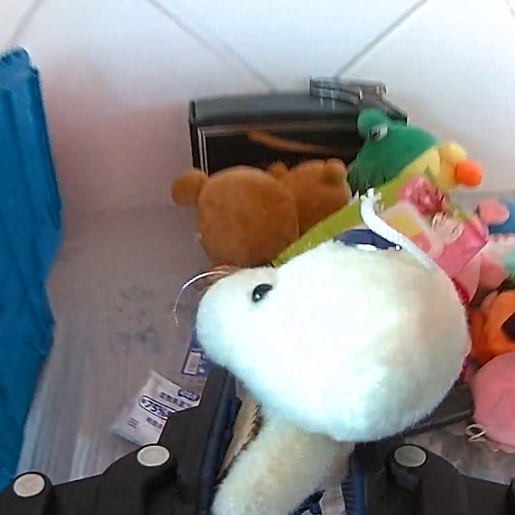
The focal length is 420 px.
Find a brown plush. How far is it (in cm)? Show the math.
Location: (317, 182)
Edge pixels: (294, 195), (346, 169)
Apparent size = √((346 − 294)² + (195 − 169)²) = 58 px
Physical size ≈ 6.4 cm
Depth = focal length × physical size / apparent size = 420 × 6.4 / 58 = 46.3 cm
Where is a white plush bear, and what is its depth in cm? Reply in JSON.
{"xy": [347, 344], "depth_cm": 6.7}
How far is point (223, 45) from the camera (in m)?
0.507
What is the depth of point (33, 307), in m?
0.333
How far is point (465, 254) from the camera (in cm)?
35.3
